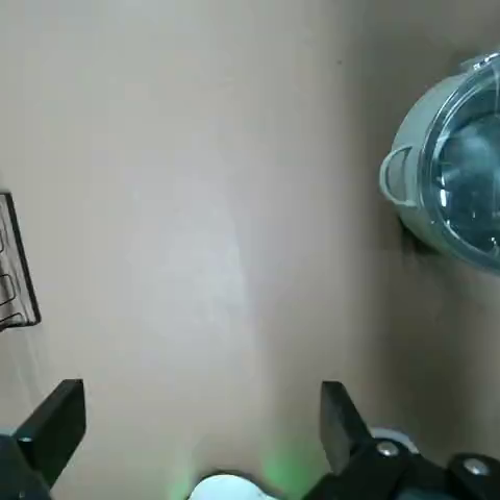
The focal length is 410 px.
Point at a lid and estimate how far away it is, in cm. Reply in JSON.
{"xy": [490, 151], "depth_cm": 50.1}
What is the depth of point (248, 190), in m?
0.600
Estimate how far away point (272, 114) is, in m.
0.572
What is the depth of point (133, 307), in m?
0.669
